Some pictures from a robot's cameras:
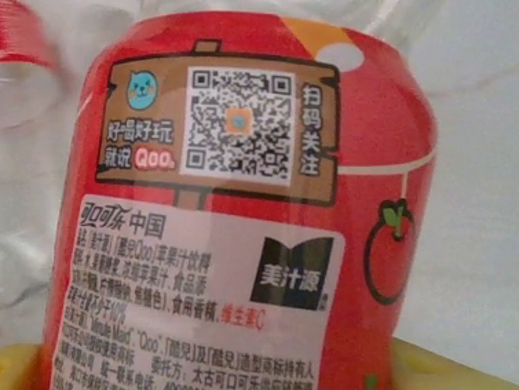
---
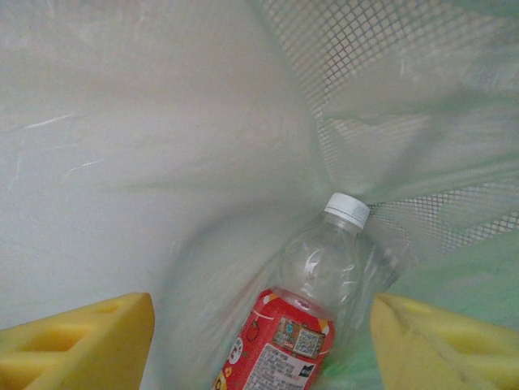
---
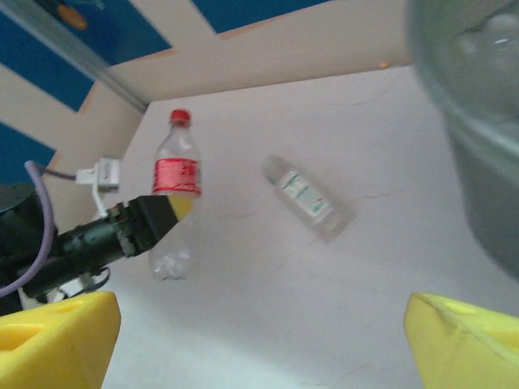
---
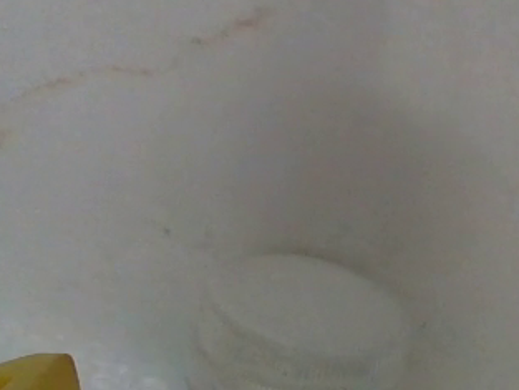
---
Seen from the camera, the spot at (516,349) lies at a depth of 15 cm.
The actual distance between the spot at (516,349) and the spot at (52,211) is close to 11 cm.
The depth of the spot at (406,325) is 15 cm.
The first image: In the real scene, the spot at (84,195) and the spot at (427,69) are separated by 23 cm, point to point.
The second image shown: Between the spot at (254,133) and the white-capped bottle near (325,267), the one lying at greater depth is the spot at (254,133).
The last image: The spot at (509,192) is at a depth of 14 cm.
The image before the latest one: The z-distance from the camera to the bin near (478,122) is 13 cm.
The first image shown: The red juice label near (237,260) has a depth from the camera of 7 cm.
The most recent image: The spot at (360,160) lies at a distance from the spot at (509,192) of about 3 cm.
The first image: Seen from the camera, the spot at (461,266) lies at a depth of 24 cm.
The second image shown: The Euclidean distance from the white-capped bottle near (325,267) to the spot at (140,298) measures 16 cm.
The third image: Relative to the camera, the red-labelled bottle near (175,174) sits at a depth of 41 cm.
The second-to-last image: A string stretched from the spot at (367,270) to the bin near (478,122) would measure 30 cm.
